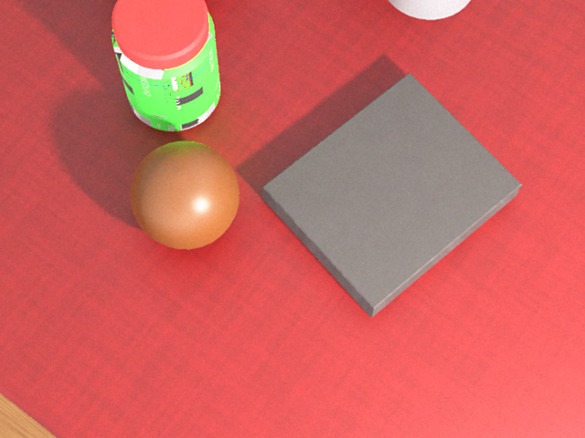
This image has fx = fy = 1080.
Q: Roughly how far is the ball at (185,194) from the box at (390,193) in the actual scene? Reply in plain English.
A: Just about 0.134 m.
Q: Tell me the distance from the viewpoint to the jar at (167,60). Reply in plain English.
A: Roughly 0.629 m from the viewpoint.
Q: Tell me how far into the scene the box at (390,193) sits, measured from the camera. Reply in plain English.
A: Maybe 0.680 m.
